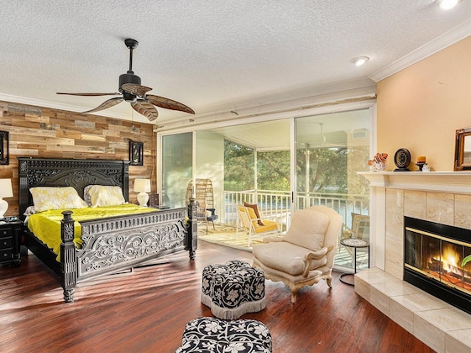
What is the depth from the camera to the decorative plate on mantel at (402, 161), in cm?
292.6
